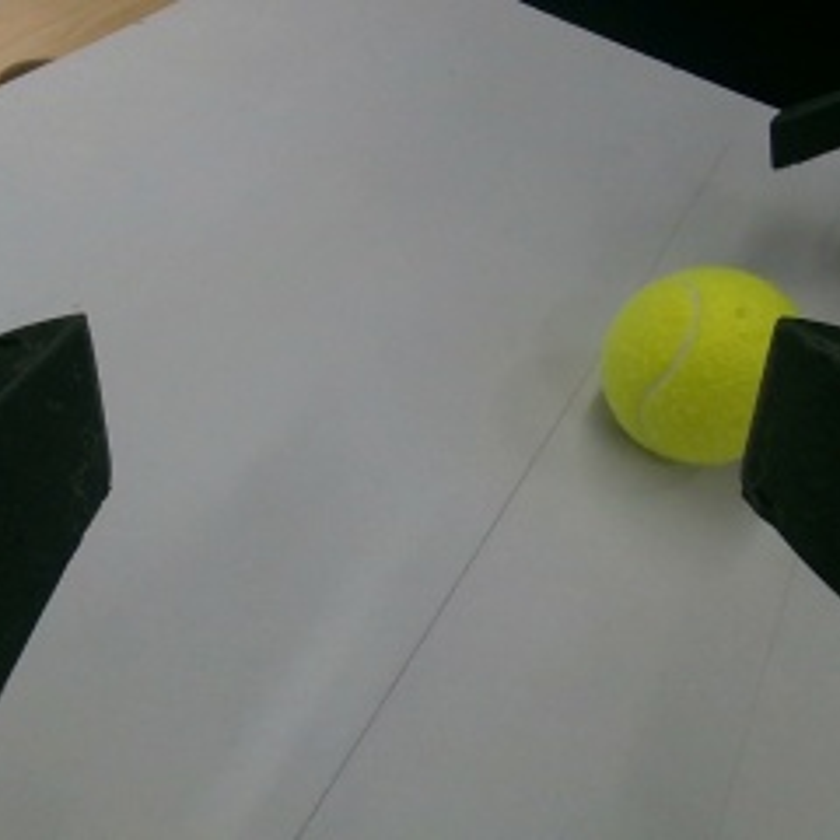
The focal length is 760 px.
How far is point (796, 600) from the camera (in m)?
0.25
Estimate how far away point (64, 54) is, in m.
0.42
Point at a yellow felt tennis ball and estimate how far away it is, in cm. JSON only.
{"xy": [687, 358], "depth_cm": 23.3}
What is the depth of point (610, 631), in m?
0.23
